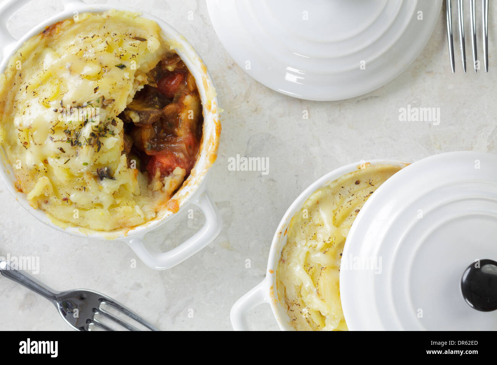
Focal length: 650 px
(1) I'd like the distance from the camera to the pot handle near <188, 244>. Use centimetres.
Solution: The pot handle near <188, 244> sits about 31.5cm away.
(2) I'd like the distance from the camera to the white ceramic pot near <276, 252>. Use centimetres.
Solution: The white ceramic pot near <276, 252> sits about 32.2cm away.
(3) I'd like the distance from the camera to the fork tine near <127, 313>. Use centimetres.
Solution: The fork tine near <127, 313> sits about 35.2cm away.
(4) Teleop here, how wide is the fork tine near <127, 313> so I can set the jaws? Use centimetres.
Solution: It's about 0.3cm across.
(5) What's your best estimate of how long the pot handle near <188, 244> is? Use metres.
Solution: Roughly 0.043m at its longest.
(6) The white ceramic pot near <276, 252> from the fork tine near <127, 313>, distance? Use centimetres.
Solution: 9.2cm or so.
